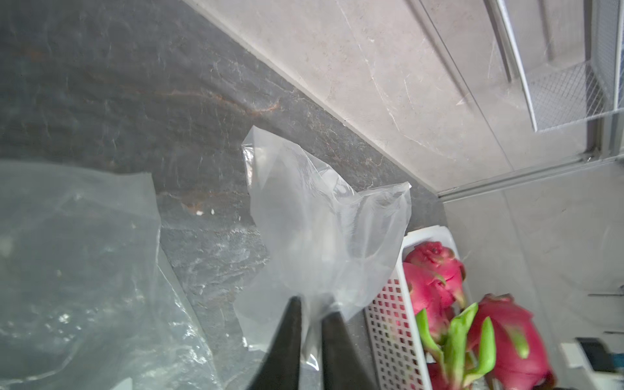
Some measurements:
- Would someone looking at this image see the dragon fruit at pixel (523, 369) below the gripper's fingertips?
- Yes
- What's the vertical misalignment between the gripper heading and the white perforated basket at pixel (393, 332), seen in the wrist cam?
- Down by 23.1cm
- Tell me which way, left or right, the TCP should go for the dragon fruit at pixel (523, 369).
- Right
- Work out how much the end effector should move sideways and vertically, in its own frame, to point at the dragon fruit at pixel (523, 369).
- Right by 30.7cm, then down by 27.6cm
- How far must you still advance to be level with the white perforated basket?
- 13.0cm
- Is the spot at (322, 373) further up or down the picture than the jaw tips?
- Down
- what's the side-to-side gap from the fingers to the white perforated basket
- Right by 11.9cm
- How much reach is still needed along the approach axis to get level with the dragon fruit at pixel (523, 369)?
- 10.7cm
